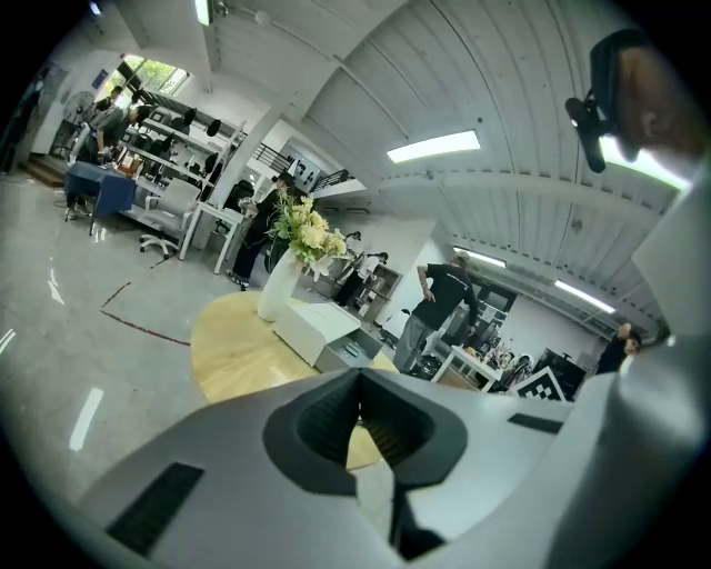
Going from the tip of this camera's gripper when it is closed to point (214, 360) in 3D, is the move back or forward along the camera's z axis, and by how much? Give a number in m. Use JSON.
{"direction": "forward", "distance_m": 0.103}

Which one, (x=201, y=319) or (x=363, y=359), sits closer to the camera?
(x=201, y=319)

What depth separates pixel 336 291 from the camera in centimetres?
379.0

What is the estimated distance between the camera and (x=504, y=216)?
6.689ft

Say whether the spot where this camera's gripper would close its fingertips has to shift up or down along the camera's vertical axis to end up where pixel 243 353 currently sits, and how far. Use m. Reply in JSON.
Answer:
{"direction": "down", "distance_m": 0.074}

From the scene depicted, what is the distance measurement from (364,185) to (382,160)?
71.1 cm

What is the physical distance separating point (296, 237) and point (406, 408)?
37.9cm

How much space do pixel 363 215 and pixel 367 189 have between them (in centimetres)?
147.2

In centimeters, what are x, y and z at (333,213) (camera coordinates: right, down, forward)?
(-78.0, -259.7, 570.7)

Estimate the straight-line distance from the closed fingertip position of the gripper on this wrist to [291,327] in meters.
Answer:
0.303

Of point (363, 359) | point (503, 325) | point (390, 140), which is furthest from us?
point (503, 325)

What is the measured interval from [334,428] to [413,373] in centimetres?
213.7

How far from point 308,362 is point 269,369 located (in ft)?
0.305

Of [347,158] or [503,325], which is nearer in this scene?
[347,158]

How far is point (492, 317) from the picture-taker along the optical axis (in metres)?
3.786

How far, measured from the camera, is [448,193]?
2.458 m

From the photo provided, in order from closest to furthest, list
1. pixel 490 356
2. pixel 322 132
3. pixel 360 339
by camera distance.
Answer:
pixel 360 339 → pixel 490 356 → pixel 322 132

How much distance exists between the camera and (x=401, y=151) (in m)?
1.662

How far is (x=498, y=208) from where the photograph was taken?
2.003m

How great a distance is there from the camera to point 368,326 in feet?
11.084

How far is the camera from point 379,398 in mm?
78

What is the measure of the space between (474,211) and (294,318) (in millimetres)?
3365

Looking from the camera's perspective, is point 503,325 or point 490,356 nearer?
point 490,356

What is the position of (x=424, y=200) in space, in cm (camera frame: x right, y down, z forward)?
(140.8, -174.2, 304.8)

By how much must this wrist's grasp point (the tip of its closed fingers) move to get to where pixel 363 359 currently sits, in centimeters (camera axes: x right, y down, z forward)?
(1.7, 17.0, 37.5)

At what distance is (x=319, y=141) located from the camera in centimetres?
244.4

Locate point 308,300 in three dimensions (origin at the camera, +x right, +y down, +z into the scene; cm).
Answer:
(-83.6, 25.6, 289.1)
